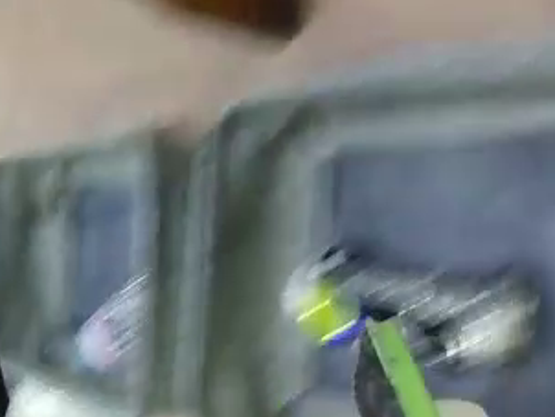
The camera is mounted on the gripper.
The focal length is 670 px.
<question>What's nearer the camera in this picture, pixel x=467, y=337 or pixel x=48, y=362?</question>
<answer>Pixel x=467, y=337.</answer>
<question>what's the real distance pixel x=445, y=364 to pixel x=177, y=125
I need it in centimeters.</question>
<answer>Roughly 33.4 cm.</answer>
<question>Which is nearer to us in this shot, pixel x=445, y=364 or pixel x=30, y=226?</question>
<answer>Pixel x=445, y=364.</answer>
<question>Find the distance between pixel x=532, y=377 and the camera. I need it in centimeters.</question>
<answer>Roughly 34.3 cm.</answer>
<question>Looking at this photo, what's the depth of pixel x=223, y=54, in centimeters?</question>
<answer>Roughly 55.5 cm.</answer>
